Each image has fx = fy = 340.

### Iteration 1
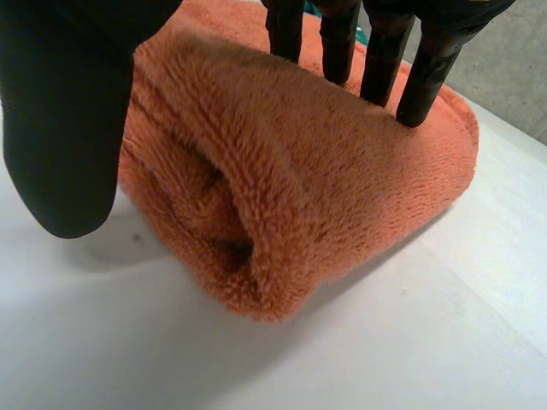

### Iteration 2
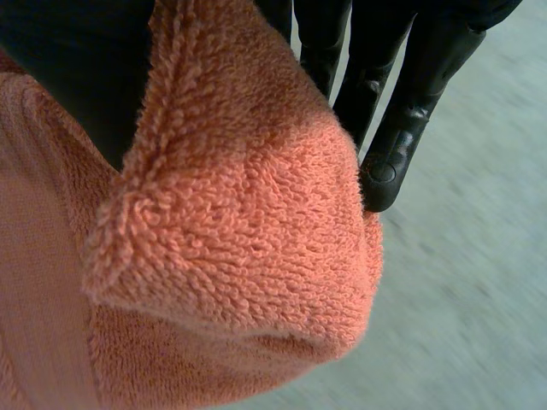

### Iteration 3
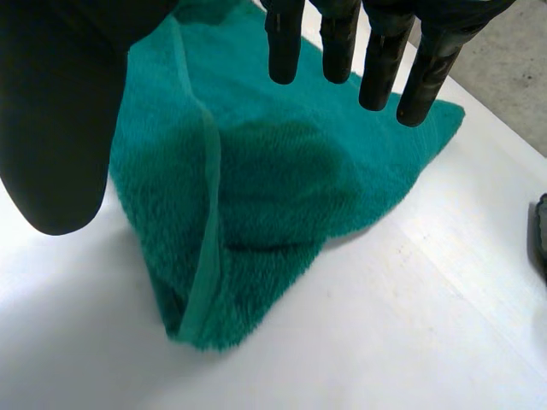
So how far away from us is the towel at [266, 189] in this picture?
The camera is 8.1 inches from the towel at [266, 189].

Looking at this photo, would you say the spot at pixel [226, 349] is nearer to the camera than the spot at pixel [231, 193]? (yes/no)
Yes

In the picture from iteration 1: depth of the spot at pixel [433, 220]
Roughly 7.9 inches from the viewpoint.

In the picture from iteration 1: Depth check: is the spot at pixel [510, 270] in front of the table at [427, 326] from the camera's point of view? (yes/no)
No

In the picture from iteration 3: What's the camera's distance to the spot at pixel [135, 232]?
Looks like 6.3 inches.

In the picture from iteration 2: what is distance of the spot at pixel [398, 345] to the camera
About 20.1 inches.

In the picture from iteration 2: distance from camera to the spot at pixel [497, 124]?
22.6 inches, roughly.

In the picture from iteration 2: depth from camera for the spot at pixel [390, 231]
21.2 inches or so.

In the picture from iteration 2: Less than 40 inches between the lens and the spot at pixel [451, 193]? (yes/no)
Yes

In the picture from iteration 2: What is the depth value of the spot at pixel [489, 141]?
I'd estimate 22.3 inches.

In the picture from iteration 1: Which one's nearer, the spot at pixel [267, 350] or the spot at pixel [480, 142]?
The spot at pixel [267, 350] is the nearer one.

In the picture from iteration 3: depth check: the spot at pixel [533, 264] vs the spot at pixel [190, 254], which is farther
I'd go with the spot at pixel [533, 264].

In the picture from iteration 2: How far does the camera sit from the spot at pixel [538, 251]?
It's about 21.2 inches away.

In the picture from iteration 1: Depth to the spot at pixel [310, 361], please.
Depth: 4.2 inches.

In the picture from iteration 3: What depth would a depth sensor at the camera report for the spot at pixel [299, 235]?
7.8 inches, roughly.

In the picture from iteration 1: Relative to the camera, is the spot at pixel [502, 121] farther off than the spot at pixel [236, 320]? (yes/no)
Yes

